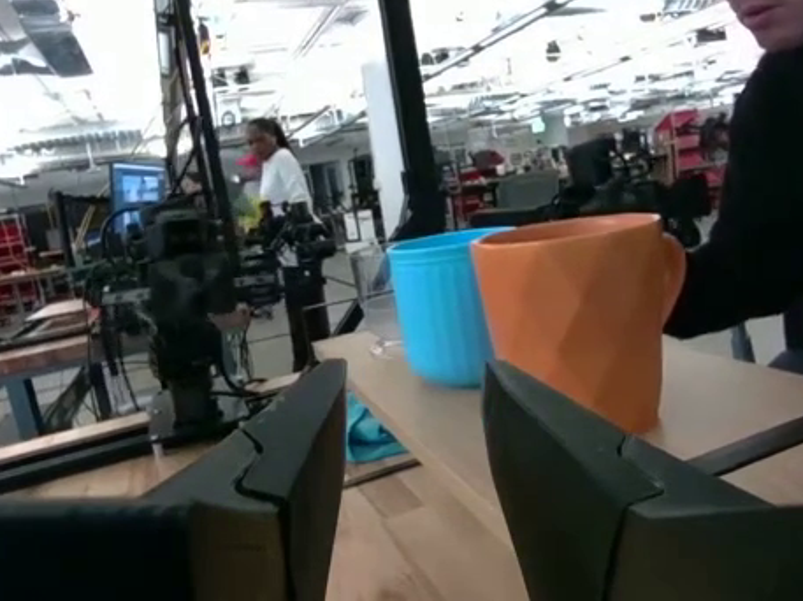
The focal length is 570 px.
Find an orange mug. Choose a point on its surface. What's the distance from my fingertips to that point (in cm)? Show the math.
Where the fingertips would meet: at (425, 388), depth ≈ 11.0 cm
Orange mug: at (591, 311), depth ≈ 24.6 cm
Ahead = object depth − fingertip depth = 24.6 − 11.0 = 13.6 cm
Right of the fingertips ≈ 8.4 cm
Down from the fingertips ≈ -0.9 cm
Total distance = √(ahead² + right² + down²) = √(13.6² + 8.4² + (-0.9)²) = 16.0 cm
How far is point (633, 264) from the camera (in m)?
0.245
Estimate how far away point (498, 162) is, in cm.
515.1
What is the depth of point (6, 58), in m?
4.675
